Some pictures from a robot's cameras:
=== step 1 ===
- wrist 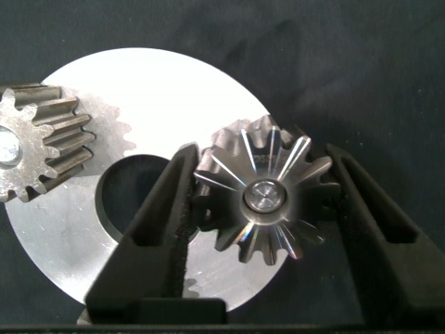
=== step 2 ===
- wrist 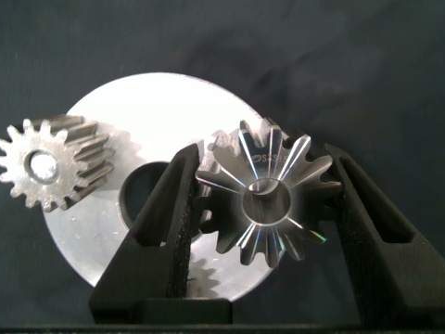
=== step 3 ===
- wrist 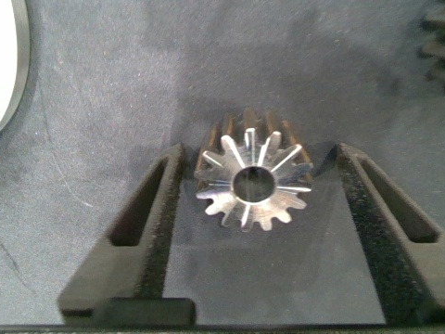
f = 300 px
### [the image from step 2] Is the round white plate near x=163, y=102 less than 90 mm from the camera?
nope

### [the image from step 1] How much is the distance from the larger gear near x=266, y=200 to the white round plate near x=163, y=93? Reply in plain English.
The distance from the larger gear near x=266, y=200 to the white round plate near x=163, y=93 is 59 mm.

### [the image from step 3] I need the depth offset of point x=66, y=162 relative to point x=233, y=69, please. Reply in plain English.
The depth of point x=66, y=162 exceeds that of point x=233, y=69 by 22 mm.

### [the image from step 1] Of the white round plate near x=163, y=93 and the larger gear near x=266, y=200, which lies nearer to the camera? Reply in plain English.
Of the white round plate near x=163, y=93 and the larger gear near x=266, y=200, nearest the camera position is the larger gear.

